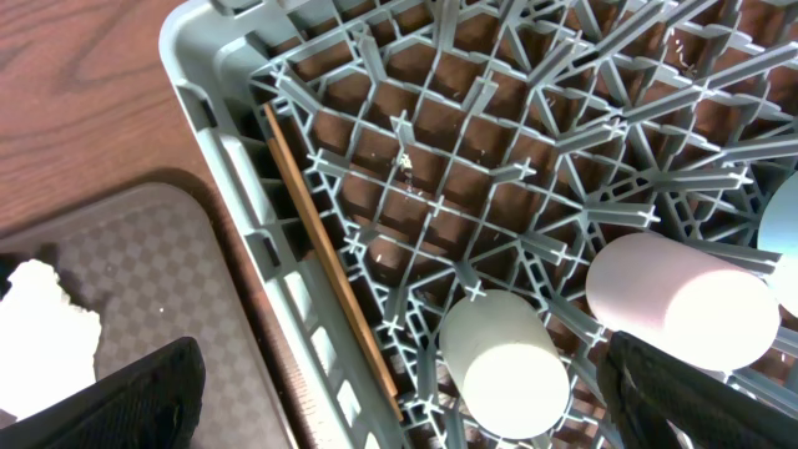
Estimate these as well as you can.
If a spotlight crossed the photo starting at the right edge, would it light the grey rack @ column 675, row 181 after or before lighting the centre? before
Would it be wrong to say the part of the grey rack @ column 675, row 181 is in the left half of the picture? yes
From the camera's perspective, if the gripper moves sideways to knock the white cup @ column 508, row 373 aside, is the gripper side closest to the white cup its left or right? right
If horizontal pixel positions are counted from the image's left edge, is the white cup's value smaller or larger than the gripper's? larger
